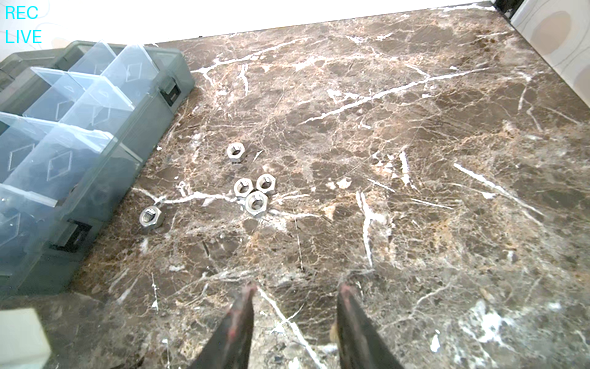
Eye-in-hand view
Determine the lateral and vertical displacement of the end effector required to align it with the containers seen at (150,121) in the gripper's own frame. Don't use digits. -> eighteen centimetres left and four centimetres up
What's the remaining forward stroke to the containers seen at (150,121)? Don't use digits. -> twenty centimetres
